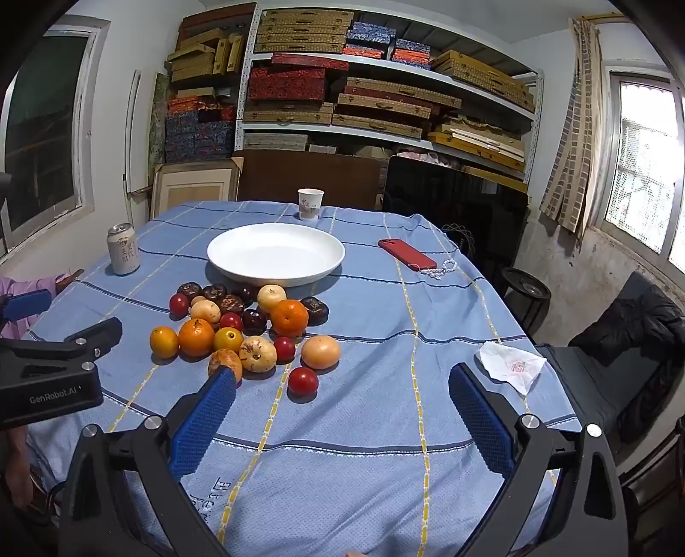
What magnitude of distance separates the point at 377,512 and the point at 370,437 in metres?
0.076

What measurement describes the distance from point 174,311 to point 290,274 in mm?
203

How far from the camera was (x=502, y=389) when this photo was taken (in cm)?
27.2

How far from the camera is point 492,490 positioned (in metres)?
0.162

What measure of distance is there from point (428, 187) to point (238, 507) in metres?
1.558

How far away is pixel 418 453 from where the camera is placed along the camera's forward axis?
20.6 cm

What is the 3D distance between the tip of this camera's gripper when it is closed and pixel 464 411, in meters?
0.062

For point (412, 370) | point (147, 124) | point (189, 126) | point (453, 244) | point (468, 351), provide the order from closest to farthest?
point (412, 370) < point (468, 351) < point (453, 244) < point (147, 124) < point (189, 126)

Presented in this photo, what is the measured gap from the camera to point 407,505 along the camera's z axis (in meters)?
0.157

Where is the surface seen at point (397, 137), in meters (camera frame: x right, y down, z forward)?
(0.310, -0.907, 1.337)

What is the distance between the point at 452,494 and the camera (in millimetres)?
164

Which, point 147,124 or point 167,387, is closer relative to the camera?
point 167,387

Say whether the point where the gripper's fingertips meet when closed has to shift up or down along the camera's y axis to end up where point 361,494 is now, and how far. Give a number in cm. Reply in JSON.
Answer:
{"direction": "down", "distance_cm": 12.6}

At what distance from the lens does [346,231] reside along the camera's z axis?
688mm

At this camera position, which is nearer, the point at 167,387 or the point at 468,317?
the point at 167,387

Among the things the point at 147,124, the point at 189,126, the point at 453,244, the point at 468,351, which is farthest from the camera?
the point at 189,126

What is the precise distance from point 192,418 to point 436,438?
232 millimetres

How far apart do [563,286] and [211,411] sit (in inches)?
67.99

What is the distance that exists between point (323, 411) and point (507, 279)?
149.3 centimetres

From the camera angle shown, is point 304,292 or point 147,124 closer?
point 304,292

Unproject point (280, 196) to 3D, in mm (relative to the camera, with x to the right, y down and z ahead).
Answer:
(-379, -569, 1456)

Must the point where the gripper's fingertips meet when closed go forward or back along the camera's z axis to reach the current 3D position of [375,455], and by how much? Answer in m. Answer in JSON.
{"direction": "forward", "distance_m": 0.072}

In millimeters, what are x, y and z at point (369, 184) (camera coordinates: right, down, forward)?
(149, -634, 1451)

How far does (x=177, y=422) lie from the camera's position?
0.210 ft

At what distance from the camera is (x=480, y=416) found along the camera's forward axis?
77mm

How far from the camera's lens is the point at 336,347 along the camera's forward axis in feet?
0.954

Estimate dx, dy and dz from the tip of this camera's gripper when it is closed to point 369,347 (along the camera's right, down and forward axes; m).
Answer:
(0.031, 0.034, 0.200)
